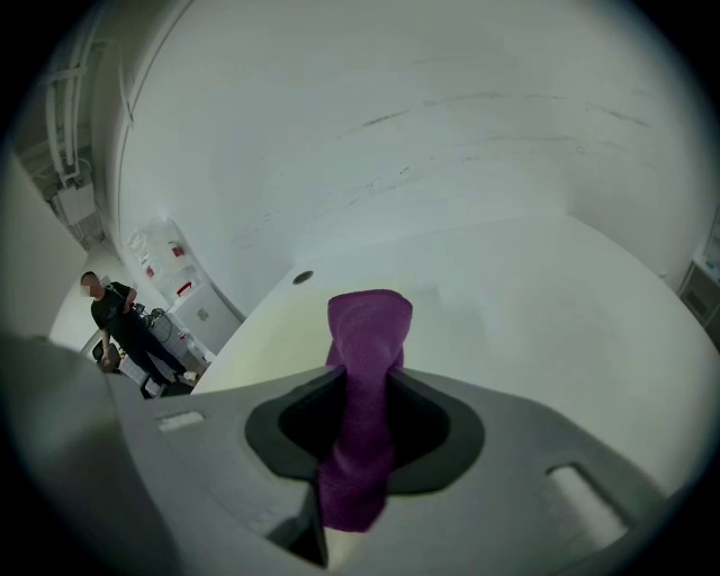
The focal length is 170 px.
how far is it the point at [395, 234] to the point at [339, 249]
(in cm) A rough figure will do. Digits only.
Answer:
18
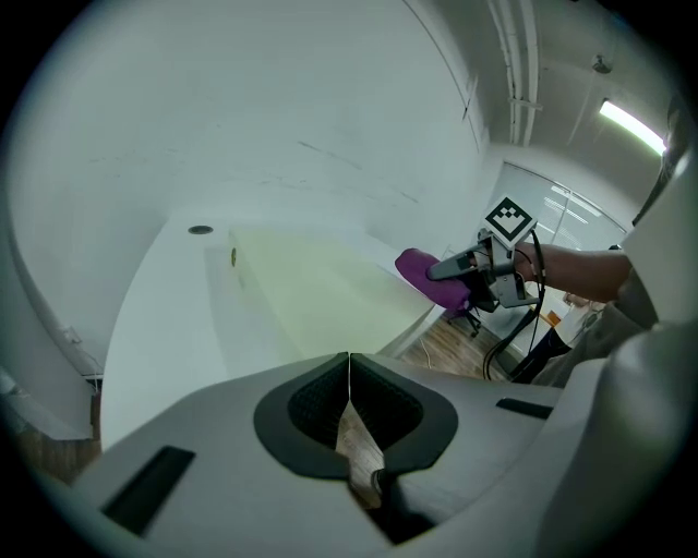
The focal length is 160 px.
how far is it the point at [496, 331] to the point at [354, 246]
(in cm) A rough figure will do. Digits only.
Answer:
320
